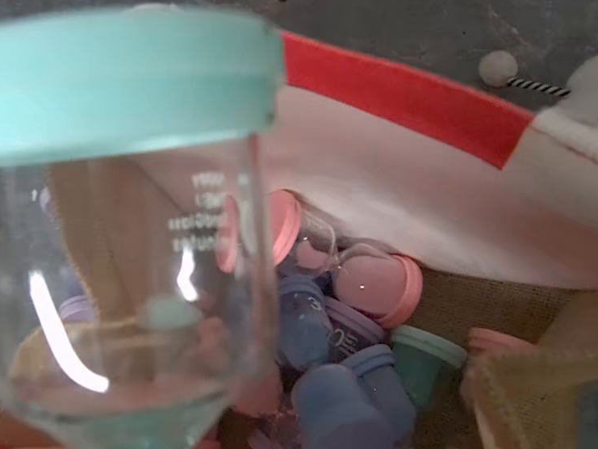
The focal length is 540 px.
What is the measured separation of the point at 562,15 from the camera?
413 millimetres

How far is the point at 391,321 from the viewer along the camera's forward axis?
337 mm

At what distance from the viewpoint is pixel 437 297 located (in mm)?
358

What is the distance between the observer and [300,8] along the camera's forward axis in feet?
1.458

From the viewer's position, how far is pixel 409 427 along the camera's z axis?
29.7 cm

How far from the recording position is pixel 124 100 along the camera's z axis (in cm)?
6.3

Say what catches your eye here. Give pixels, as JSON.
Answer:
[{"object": "teal hourglass", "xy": [111, 222]}]

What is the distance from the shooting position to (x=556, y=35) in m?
0.409

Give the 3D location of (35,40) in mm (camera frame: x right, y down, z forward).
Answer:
(-30, -20, 58)

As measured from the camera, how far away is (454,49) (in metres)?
0.416
